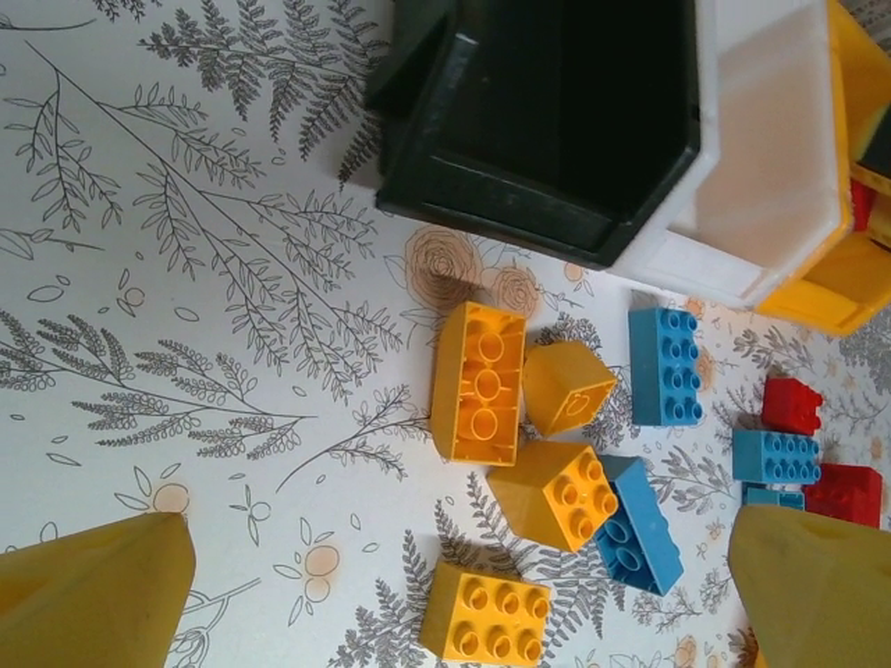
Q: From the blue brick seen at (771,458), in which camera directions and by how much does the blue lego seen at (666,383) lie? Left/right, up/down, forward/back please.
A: left: 8.6 centimeters, up: 5.1 centimeters, back: 4.8 centimeters
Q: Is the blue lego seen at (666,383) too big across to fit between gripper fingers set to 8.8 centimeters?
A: no
